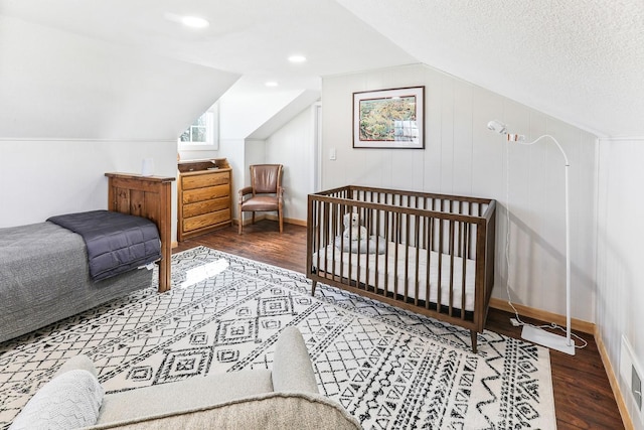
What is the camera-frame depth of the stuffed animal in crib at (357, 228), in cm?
300.8
